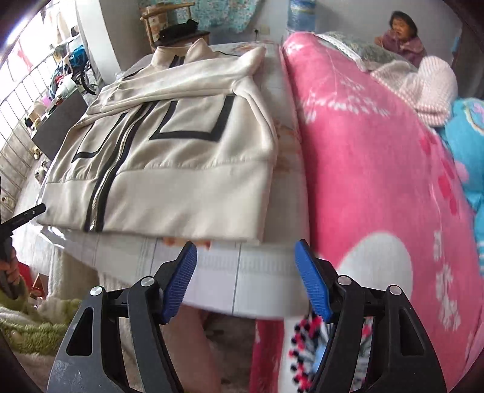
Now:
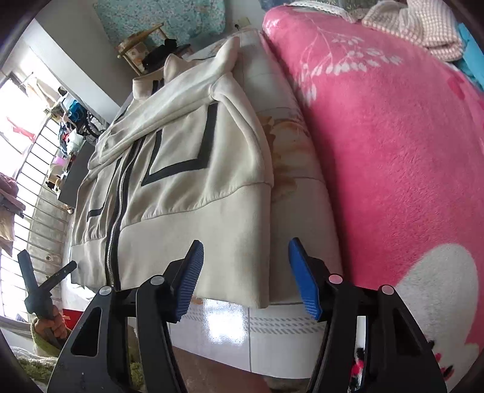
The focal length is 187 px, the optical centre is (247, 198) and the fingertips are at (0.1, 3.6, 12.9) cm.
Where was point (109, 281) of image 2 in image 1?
[90, 221]
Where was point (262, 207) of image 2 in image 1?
[267, 177]
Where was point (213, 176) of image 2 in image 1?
[225, 148]
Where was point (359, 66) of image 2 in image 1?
[354, 108]
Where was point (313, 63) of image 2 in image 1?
[320, 94]
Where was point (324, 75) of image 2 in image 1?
[325, 106]
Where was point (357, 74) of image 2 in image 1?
[350, 114]
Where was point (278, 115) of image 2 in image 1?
[284, 122]
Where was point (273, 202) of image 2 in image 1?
[273, 177]
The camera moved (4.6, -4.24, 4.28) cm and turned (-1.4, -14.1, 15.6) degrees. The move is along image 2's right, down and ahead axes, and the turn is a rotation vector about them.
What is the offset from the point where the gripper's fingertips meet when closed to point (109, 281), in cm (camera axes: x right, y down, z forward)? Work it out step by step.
In image 1: (90, 221)
Lens distortion: too large to triangulate
Estimated depth ≈ 20.0 cm
Right of the camera ≈ -20.4 cm
Down from the camera ≈ 12.2 cm
Offset = (right, down, depth) - fingertips = (-20.4, 12.2, 20.0) - (0.1, 3.6, 12.9) = (-20.5, 8.6, 7.1) cm
Is that point where the fingertips would close? no
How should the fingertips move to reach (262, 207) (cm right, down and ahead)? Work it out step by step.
In image 1: (267, 177)
Lens distortion: small
Without the rotation = (267, 177) rotated by (1.4, 14.1, -15.6) degrees = (308, 160)
Disparity in y = 160 - 207 = -47 px
Pixels from centre = 160 - 198 = -38 px
Depth = (focal length · move down - pixels from centre · move ahead) / disparity = (187 · (-4.24) - (-38) · 4.28) / (-47) = (-792.88 - (-162.64)) / (-47) = -630.24 / (-47) = 13.4 cm
Right of the camera = (x - centre x) · depth / focal length = (262 - 247) · 13.4 / 187 = 1.1 cm
Down from the camera = (y - centre y) · depth / focal length = (207 - 198) · 13.4 / 187 = 0.6 cm
Offset = (right, down, depth) - fingertips = (1.1, 0.6, 13.4) - (0.1, 3.6, 12.9) = (1.0, -3.0, 0.5) cm
Is that point where the fingertips would close? no
